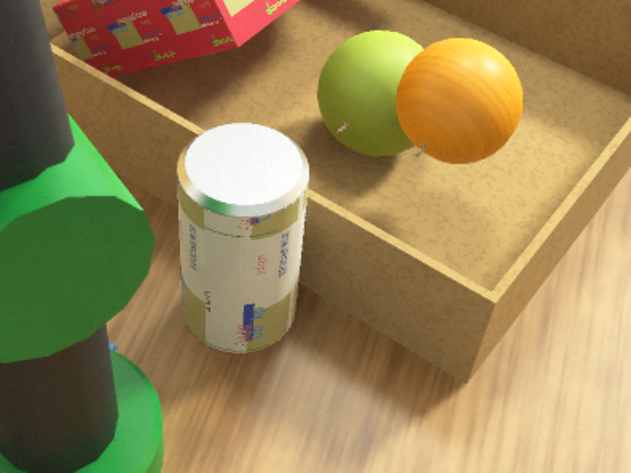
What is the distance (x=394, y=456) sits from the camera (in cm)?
53.0

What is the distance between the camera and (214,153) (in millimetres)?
498

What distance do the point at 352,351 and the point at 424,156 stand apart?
0.17 meters

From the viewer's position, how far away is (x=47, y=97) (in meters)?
0.32

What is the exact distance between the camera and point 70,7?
672 mm

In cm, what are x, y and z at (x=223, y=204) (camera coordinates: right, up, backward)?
(-4.4, 1.5, -47.7)

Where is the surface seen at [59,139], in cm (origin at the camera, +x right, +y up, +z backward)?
(-8.6, 3.3, -33.5)

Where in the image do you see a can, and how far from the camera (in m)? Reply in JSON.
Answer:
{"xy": [241, 234], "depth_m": 0.487}

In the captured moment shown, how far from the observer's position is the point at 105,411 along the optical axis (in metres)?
0.46

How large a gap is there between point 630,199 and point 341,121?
0.666 feet

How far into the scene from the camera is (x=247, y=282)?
514 millimetres

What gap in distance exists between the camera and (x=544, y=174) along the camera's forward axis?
0.68 meters

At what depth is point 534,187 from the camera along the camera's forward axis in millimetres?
672
